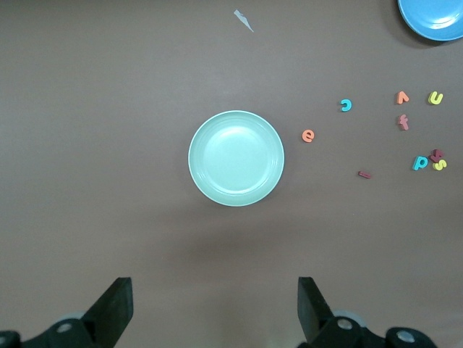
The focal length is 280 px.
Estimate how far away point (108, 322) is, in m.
0.121
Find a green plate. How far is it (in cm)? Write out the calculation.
Pixel: (235, 154)
Edge pixels: (202, 192), (269, 124)
Size in the image = √((269 − 202)² + (192 − 124)²) = 95 px
Physical size ≈ 19.6 cm
Distance from the camera = focal length × physical size / size in the image = 280 × 19.6 / 95 = 57.8 cm
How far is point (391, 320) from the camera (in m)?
0.665
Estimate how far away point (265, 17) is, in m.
0.563
